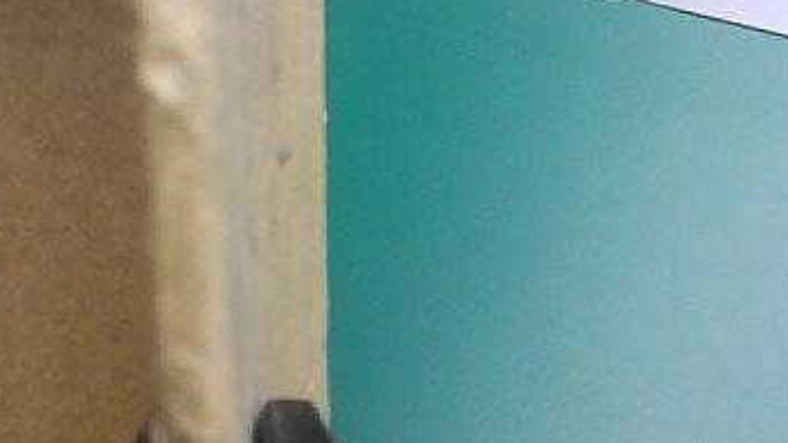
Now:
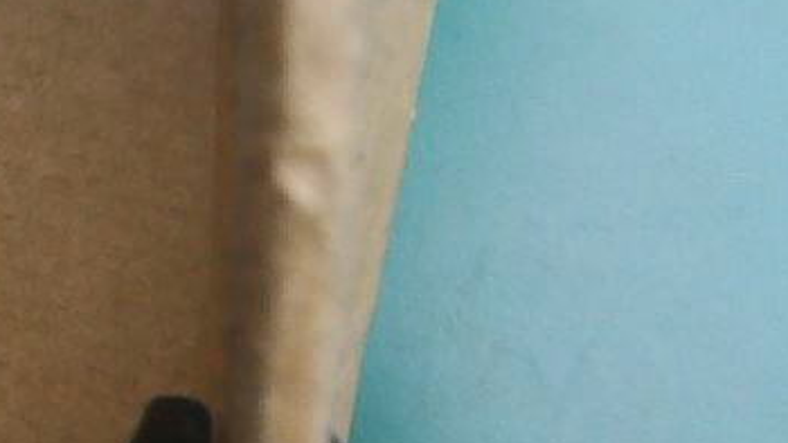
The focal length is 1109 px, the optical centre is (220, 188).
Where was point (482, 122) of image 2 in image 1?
[415, 349]
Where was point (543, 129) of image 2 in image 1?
[463, 357]
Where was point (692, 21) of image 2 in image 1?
[590, 277]
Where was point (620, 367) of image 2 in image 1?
out of view
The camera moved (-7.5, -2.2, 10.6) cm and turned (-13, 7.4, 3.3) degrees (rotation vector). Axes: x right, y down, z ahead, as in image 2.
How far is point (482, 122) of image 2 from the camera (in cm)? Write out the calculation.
In image 1: (415, 349)
Lens distortion: small
Without the rotation = (415, 349) rotated by (13, -7.4, -3.3) degrees = (270, 88)
Shift in x = 270 - 482 = -212 px
Pixels from centre = 270 - 220 = 50 px
Depth = (focal length × move right - pixels from centre × move ahead) / shift = (1109 × (-7.5) - 50 × 10.6) / (-212) = (-8317.5 - 530) / (-212) = -8847.5 / (-212) = 41.7 cm
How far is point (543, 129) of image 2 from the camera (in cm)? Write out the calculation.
In image 1: (463, 357)
Lens distortion: small
Without the rotation = (463, 357) rotated by (13, -7.4, -3.3) degrees = (316, 93)
Shift in x = 316 - 543 = -227 px
Pixels from centre = 316 - 220 = 96 px
Depth = (focal length × move right - pixels from centre × move ahead) / shift = (1109 × (-7.5) - 96 × 10.6) / (-227) = (-8317.5 - 1017.6) / (-227) = -9335.1 / (-227) = 41.1 cm
